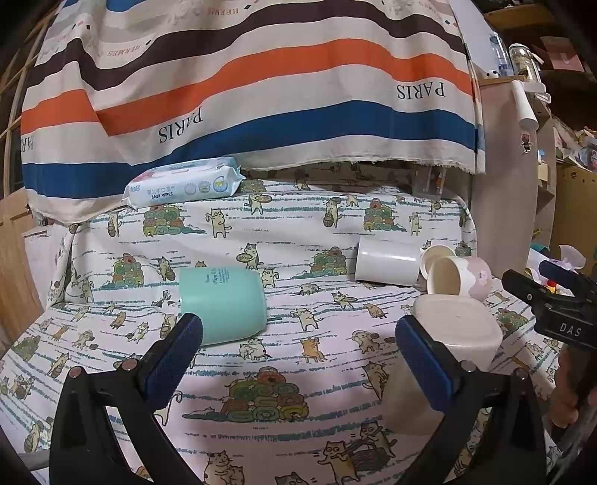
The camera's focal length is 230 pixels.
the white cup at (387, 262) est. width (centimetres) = 7
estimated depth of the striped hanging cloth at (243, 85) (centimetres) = 34
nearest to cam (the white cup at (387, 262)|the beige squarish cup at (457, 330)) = beige squarish cup
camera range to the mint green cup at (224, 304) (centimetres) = 22
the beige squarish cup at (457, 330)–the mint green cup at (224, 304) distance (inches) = 8
